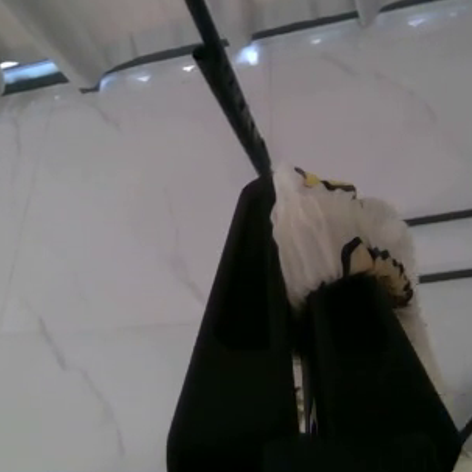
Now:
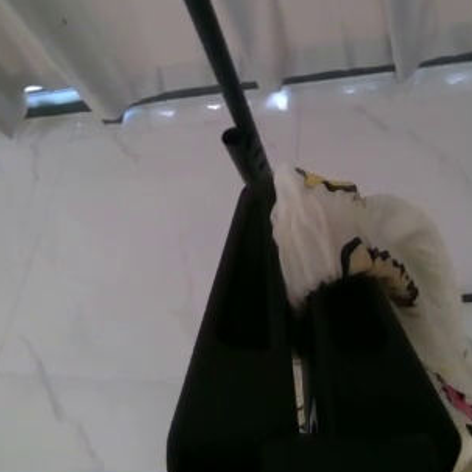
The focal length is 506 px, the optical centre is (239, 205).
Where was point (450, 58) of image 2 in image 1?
[410, 0]
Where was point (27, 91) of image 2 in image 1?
[2, 67]
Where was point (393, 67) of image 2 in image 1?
[356, 14]
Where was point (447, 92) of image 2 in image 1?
[409, 34]
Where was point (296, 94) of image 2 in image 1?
[266, 47]
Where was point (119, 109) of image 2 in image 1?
[95, 77]
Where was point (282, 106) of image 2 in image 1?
[253, 61]
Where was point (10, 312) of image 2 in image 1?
[7, 278]
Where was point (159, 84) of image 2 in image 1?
[133, 50]
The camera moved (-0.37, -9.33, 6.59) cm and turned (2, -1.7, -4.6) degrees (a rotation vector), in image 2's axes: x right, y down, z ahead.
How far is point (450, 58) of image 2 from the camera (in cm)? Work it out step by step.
In image 1: (410, 0)
Lens distortion: small
Corrected for the turn = (410, 0) rotated by (-2, 1.7, 4.6) degrees = (440, 33)
Shift in y = 33 - 58 = -25 px
Pixels from centre = 33 - 205 = -172 px
Depth = (focal length * move down - pixels from centre * move ahead) / shift = (506 * (-9.33) - (-172) * 6.59) / (-25) = (-4720.98 - (-1133.48)) / (-25) = -3587.5 / (-25) = 143.5 cm
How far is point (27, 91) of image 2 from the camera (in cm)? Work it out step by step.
In image 1: (2, 67)
Lens distortion: small
Corrected for the turn = (2, 67) rotated by (-2, 1.7, 4.6) degrees = (33, 70)
Shift in y = 70 - 91 = -21 px
Pixels from centre = 70 - 205 = -135 px
Depth = (focal length * move down - pixels from centre * move ahead) / shift = (506 * (-9.33) - (-135) * 6.59) / (-21) = (-4720.98 - (-889.65)) / (-21) = -3831.33 / (-21) = 182.4 cm
